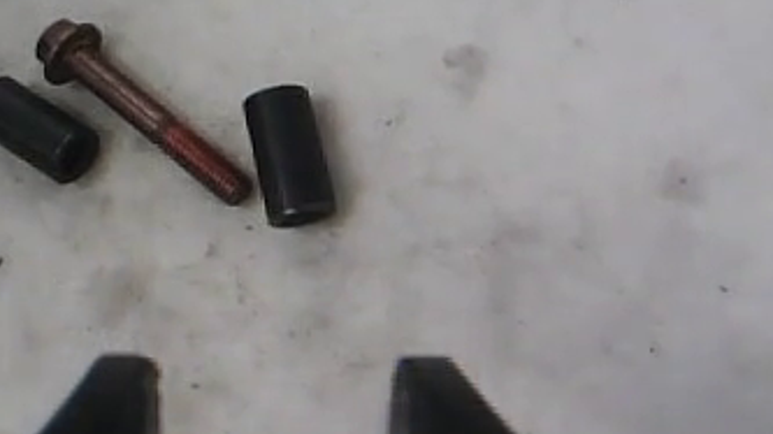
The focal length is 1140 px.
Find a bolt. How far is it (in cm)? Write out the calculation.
Pixel: (70, 49)
Edge pixels: (46, 29), (223, 201)
Size in pixels = sqrt((223 - 46)^2 + (201 - 29)^2) = 247 px
Actual size ≈ 7.1 cm
Distance = focal length * actual size / size in pixels = 1140 * 7.1 / 247 = 32.8 cm
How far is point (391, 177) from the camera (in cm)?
29.1
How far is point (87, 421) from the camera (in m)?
0.098
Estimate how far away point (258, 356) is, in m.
0.292
